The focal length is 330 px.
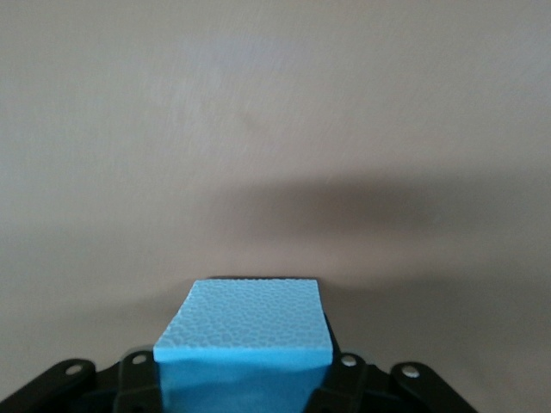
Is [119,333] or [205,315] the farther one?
[119,333]

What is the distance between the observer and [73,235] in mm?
167

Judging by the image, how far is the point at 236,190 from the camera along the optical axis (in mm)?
163

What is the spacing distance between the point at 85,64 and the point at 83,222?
77mm

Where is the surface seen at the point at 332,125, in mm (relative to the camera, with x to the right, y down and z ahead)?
(26, -39, 156)

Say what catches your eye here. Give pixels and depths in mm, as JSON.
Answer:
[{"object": "blue block", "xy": [244, 331], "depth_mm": 119}]

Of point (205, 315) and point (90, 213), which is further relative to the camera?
point (90, 213)

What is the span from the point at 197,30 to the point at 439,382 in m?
0.17

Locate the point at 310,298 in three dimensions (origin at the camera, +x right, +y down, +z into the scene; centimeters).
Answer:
(1.4, 4.0, 14.6)

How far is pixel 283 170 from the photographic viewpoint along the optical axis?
16.0 centimetres

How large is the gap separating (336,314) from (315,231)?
44 millimetres

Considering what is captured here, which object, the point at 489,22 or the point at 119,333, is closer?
the point at 489,22

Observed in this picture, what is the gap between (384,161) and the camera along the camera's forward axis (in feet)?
0.52

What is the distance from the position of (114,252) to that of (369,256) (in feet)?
0.43

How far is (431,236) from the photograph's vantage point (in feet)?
0.53

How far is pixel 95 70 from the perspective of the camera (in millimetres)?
158

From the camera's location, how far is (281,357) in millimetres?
110

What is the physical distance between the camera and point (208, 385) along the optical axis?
11.1cm
